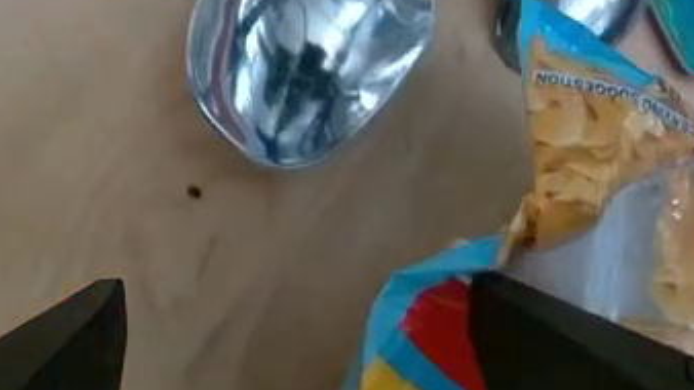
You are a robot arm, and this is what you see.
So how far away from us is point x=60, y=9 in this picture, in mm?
Roughly 107 millimeters
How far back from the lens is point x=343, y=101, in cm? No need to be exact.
Roughly 12 centimeters
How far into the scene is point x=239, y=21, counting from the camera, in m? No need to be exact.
Roughly 0.11 meters
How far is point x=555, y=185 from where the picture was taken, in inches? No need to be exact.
Roughly 4 inches
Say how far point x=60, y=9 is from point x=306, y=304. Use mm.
Roughly 72 millimeters
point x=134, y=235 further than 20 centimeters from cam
No
